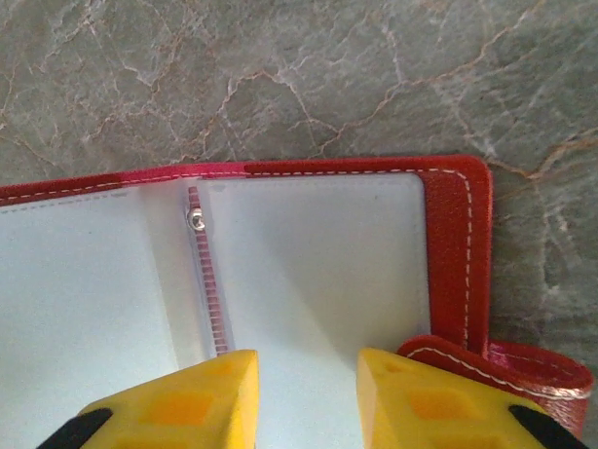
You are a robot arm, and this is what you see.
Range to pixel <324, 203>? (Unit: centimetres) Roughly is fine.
9
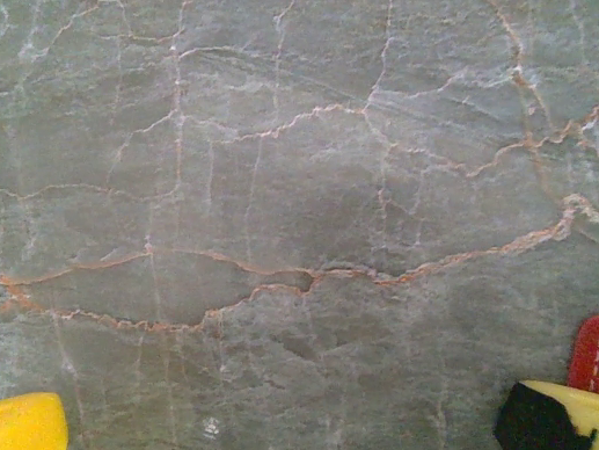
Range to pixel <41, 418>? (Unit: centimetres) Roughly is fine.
8
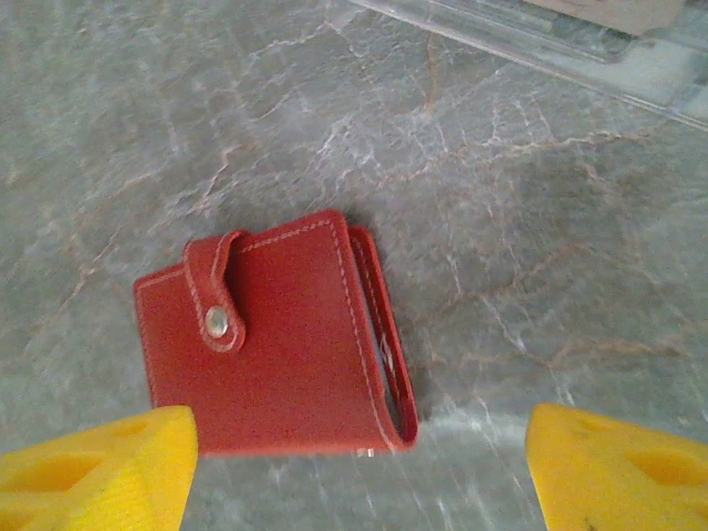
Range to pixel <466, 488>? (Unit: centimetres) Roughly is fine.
14
